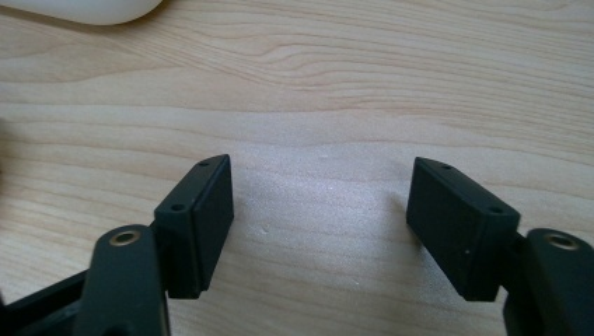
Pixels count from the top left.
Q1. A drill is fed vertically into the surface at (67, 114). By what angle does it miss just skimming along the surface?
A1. 90 degrees

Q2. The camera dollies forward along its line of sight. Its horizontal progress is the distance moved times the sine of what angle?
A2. 26 degrees

